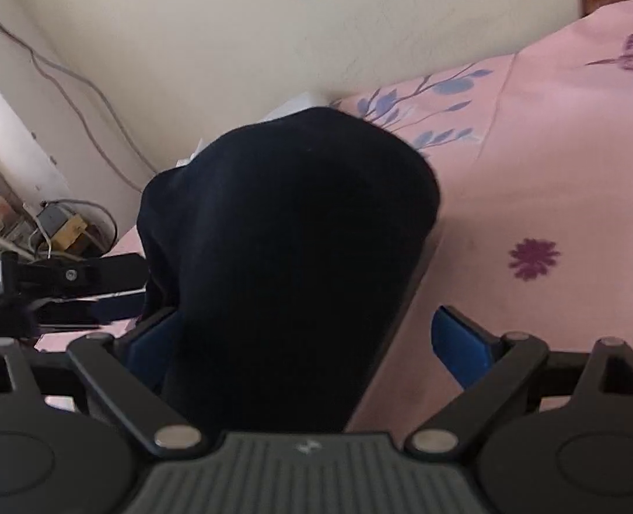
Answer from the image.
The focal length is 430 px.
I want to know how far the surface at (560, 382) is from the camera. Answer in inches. It's about 3.2 in away.
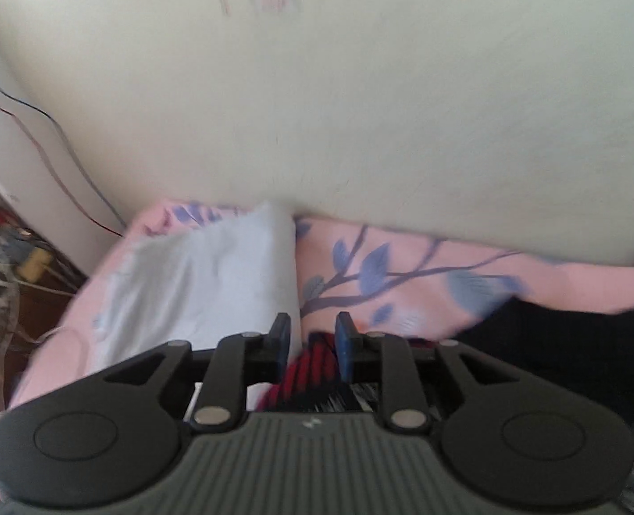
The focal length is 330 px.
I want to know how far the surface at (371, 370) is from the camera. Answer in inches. It's about 3.4 in away.
